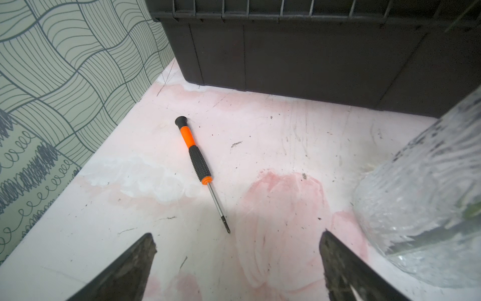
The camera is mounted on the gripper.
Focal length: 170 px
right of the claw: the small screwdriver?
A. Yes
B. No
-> B. No
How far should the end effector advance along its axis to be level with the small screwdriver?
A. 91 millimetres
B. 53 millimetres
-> A. 91 millimetres
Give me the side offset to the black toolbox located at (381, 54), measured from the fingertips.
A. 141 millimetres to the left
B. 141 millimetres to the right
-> B. 141 millimetres to the right
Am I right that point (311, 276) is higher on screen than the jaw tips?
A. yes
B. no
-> B. no
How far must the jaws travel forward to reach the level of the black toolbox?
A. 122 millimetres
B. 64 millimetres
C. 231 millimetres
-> A. 122 millimetres
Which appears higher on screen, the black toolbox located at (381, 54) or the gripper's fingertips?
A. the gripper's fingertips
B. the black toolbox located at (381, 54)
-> B. the black toolbox located at (381, 54)
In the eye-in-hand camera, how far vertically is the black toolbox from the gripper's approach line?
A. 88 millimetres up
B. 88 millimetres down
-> A. 88 millimetres up
